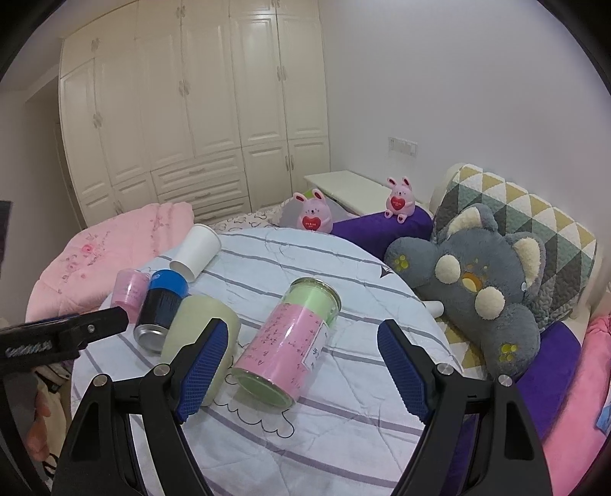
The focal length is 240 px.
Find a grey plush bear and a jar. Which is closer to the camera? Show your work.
Grey plush bear: pixel (477, 282), depth ~ 53.3 cm
Jar: pixel (288, 343), depth ~ 19.8 cm
Compare the depths: 19.8 < 53.3
Closer to the camera: jar
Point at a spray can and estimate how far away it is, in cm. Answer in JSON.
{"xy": [159, 311], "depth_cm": 24.7}
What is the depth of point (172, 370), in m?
0.071
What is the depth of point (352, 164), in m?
1.734
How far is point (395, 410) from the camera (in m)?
0.182
